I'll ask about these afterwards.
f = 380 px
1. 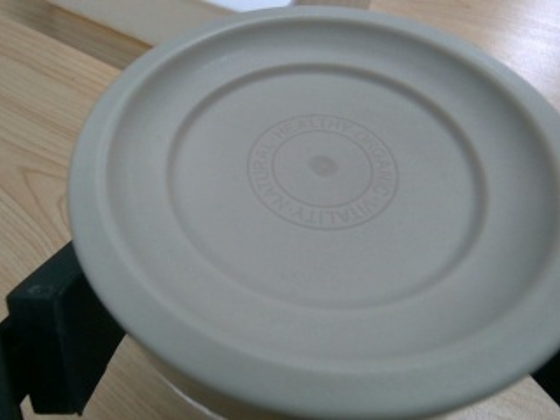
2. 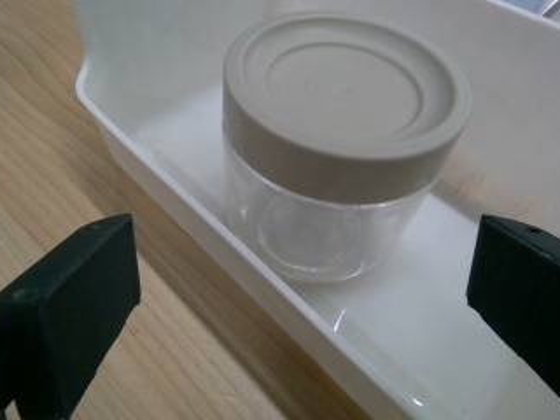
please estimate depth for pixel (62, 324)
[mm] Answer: 61 millimetres
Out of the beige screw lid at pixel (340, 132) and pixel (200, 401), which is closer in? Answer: The beige screw lid at pixel (340, 132)
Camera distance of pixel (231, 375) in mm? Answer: 148 millimetres
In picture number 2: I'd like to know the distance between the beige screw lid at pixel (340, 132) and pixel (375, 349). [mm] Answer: 97 millimetres
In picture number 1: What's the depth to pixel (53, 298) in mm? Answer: 66 millimetres
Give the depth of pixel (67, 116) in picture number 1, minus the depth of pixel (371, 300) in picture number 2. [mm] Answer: 32 millimetres
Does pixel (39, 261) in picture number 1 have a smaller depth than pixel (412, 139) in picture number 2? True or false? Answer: False
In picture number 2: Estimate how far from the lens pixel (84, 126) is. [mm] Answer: 224 millimetres
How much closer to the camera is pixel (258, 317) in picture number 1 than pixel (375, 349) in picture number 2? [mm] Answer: 96 millimetres
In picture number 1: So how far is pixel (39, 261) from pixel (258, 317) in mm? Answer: 130 millimetres
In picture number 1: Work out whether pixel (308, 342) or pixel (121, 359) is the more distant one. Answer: Pixel (121, 359)
